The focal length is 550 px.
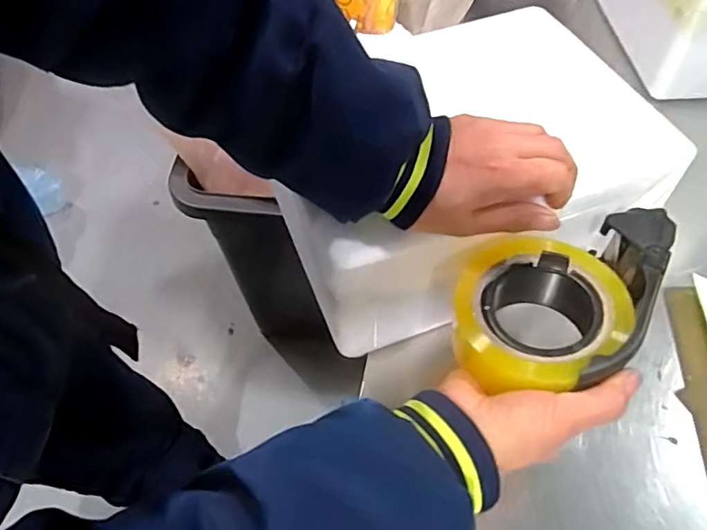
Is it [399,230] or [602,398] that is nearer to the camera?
[602,398]

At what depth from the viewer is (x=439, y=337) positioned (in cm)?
48.8

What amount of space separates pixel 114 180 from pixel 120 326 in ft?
3.964

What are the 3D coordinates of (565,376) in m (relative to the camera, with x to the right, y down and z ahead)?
(0.121, 0.063, 0.311)

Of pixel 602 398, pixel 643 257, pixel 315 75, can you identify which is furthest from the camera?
pixel 643 257

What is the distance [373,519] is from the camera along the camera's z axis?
0.796ft

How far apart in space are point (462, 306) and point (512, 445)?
89mm

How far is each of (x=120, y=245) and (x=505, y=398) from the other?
1.370 meters

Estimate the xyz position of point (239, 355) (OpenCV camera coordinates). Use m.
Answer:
(-0.272, 0.218, 1.307)

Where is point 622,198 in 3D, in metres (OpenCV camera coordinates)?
(0.204, -0.051, 0.416)

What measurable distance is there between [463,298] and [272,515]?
174 millimetres

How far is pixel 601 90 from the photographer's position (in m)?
0.471

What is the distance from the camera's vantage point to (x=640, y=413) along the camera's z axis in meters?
0.429

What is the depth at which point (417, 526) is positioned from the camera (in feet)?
0.805

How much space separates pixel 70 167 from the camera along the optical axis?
1.518 metres

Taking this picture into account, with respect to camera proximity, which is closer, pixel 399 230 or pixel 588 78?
pixel 399 230

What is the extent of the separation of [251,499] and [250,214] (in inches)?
25.00

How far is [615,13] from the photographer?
0.760 metres

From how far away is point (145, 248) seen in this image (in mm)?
1490

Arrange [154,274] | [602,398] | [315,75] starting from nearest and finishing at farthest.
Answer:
[315,75], [602,398], [154,274]

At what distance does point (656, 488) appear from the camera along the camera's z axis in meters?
0.396

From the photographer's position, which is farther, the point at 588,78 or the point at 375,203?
the point at 588,78

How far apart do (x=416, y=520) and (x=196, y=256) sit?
4.421ft
